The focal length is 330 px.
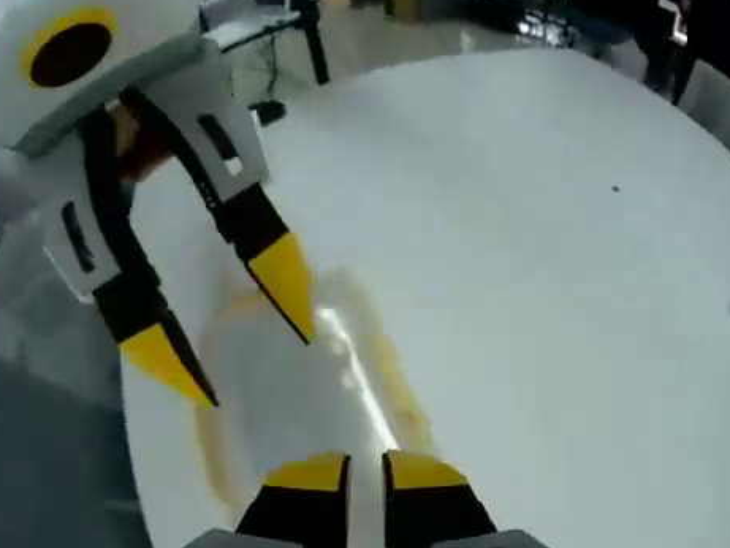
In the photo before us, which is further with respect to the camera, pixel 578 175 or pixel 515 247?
pixel 578 175

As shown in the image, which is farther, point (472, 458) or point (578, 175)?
point (578, 175)

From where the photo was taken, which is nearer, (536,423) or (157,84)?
(157,84)

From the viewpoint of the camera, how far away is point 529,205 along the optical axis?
32.3 cm

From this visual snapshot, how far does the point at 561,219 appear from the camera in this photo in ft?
1.01

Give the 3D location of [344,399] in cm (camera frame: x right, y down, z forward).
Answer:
(-1.5, 9.0, 22.8)

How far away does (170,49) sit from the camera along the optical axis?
0.08 metres

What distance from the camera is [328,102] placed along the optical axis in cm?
52.9

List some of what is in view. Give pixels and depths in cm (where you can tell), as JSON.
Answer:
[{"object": "container", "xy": [301, 379], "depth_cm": 24.1}, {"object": "chair", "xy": [41, 441]}]

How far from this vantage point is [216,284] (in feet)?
1.01

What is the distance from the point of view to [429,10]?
3573 mm

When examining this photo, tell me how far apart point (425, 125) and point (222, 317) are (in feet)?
1.20

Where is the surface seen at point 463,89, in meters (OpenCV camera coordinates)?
(0.174, -0.331, 0.515)

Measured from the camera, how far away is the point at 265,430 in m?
0.22

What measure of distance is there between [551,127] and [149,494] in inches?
25.91

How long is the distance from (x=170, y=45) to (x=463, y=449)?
0.854 feet

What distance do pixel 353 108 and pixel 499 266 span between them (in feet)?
1.21

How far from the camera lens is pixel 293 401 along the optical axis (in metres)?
0.23
